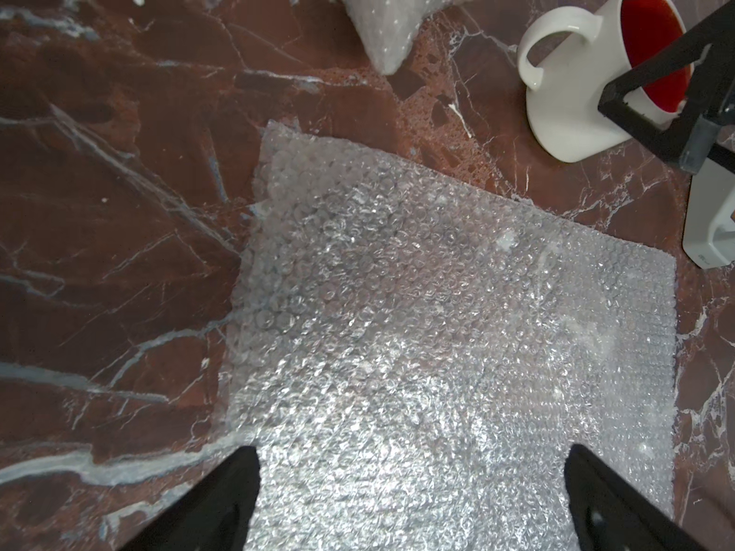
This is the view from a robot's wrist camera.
Moving straight along its axis, the tool tip reaches the level of the bubble wrap at pixel (452,333) after 0.118 m.
Getting the TCP in line with the mug takes 0.127 m to the right and 0.125 m up.
Measured against the claw, the bubble wrap at pixel (452,333) lies right.
In the gripper's forward direction, the gap from the tips to the mug measures 0.172 m.
